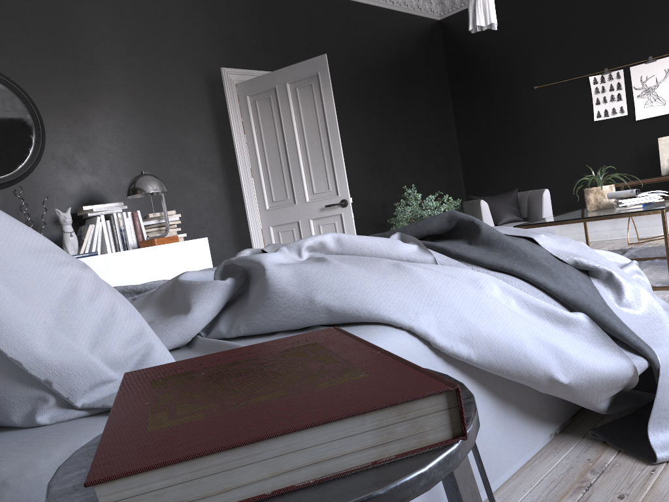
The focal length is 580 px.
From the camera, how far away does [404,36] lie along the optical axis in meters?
8.01

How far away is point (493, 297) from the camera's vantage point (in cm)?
164

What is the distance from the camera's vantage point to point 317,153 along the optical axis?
5.59 meters

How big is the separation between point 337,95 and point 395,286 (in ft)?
19.1

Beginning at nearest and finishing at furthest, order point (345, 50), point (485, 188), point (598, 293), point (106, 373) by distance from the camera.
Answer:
point (106, 373) → point (598, 293) → point (345, 50) → point (485, 188)

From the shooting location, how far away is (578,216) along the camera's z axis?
174 inches

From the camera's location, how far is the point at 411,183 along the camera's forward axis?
7.90m

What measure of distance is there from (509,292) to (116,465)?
1.44 m

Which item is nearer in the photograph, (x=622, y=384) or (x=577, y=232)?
(x=622, y=384)

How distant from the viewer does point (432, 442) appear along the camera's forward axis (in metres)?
0.45

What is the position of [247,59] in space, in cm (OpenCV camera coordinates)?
(-90, -211, 604)

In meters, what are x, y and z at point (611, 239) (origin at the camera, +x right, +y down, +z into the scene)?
(3.57, -0.30, 7.46)

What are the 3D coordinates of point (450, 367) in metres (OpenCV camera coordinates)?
(0.31, 0.28, 1.55)

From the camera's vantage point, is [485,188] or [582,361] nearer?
[582,361]

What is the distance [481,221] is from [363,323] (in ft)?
2.38

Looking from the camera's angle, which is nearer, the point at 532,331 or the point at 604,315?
the point at 532,331

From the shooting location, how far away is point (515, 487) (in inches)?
66.5

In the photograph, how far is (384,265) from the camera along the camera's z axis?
5.43 feet

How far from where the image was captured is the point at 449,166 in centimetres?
859

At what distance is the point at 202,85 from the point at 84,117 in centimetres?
126

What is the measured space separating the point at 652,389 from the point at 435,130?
22.2 feet

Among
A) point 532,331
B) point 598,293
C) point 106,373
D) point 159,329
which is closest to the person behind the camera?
point 106,373

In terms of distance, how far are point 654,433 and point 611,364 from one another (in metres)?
0.28
